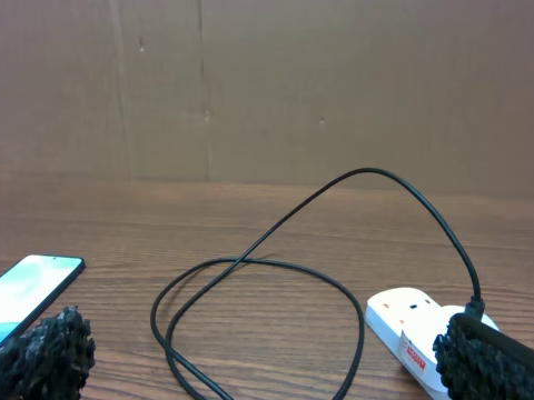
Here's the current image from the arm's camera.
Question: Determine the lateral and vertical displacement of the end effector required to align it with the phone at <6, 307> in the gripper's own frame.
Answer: 10.2in to the left, 6.6in down.

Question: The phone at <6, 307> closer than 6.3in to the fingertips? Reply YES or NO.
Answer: NO.

